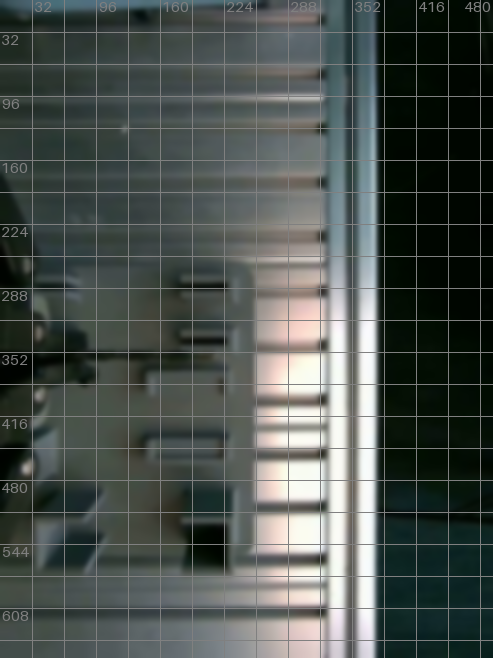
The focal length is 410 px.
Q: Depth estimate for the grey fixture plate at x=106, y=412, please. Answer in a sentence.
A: The grey fixture plate at x=106, y=412 sits 0.291 m from the camera.
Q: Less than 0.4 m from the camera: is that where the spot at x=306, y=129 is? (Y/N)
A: Y
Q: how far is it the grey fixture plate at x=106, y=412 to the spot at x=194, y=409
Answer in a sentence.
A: The distance separating the grey fixture plate at x=106, y=412 and the spot at x=194, y=409 is roughly 0.063 m.
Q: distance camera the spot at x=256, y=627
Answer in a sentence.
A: The distance between the lens and the spot at x=256, y=627 is 0.301 m.
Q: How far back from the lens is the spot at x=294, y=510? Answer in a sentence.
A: The spot at x=294, y=510 has a depth from the camera of 0.302 m.
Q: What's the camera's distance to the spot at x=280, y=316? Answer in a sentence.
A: In this image, the depth of the spot at x=280, y=316 is roughly 0.297 m.
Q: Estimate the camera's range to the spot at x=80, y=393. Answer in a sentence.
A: Seen from the camera, the spot at x=80, y=393 lies at a depth of 0.290 m.
